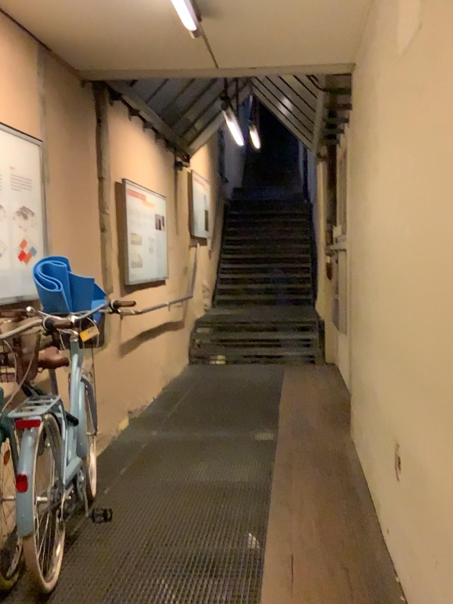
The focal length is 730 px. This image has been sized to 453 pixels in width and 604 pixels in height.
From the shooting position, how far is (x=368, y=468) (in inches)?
149

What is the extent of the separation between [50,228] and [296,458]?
2.04 meters

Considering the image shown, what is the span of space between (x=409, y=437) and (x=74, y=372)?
1.68 meters

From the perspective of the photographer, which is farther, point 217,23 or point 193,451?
point 193,451

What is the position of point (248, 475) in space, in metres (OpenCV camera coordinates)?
(0.13, 1.02, 4.25)

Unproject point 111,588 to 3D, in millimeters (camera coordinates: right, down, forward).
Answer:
(-469, 1170, 2961)

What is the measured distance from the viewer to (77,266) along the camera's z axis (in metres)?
4.76

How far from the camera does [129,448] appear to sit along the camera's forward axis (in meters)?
4.84

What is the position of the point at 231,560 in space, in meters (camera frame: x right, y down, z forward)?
(0.02, 1.14, 3.16)

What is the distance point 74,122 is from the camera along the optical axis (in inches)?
193

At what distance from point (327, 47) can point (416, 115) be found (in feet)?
6.64

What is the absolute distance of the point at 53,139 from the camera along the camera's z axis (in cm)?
449

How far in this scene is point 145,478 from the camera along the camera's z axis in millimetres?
4258

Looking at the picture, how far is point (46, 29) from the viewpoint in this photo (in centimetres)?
404

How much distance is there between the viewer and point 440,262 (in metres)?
2.16

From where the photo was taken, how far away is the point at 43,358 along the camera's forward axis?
10.2 feet

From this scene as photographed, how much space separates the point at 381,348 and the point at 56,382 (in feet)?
4.89

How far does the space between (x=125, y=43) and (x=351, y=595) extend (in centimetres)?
318

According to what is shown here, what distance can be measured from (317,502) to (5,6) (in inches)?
117
